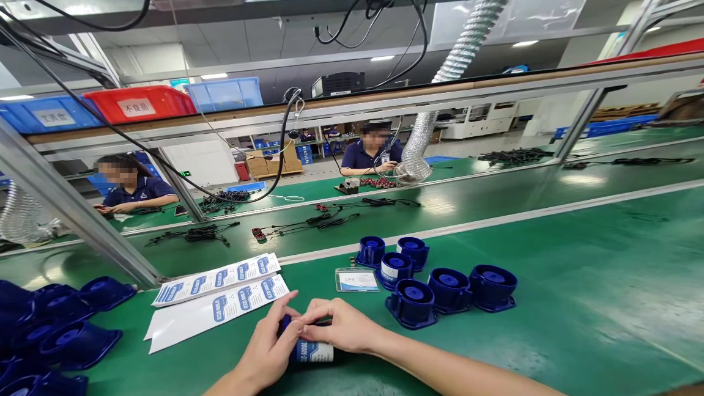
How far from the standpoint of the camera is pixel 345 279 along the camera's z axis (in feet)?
1.58

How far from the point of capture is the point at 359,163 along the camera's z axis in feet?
5.04

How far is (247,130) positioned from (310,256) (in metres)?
0.49

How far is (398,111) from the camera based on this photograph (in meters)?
0.46

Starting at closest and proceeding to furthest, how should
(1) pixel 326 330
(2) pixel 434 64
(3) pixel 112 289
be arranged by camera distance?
1. (1) pixel 326 330
2. (3) pixel 112 289
3. (2) pixel 434 64

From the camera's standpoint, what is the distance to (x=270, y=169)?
3998mm

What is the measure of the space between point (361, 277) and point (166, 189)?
1.48 m

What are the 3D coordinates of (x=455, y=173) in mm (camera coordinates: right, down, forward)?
(634, -210, 1454)

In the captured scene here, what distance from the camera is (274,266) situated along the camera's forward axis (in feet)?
1.62

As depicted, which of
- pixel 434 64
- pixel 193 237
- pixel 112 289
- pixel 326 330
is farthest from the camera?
pixel 434 64

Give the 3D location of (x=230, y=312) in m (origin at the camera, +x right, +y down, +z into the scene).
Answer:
(-0.265, 0.342, 0.365)

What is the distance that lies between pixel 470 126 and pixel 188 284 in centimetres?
779.5

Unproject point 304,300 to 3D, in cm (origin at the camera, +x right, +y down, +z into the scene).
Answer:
(-10.7, 31.0, 41.2)

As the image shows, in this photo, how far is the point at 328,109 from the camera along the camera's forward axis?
0.40 meters

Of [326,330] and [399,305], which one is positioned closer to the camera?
[326,330]

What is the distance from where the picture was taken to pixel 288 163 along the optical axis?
13.116 ft

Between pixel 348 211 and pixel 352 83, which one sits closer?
pixel 352 83

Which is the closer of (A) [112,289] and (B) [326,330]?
(B) [326,330]

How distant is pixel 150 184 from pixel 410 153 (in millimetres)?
1624

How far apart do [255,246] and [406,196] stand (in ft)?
2.67

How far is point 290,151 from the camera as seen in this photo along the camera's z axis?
396.9cm

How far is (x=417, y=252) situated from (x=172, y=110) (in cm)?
63.8

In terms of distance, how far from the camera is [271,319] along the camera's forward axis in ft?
0.93
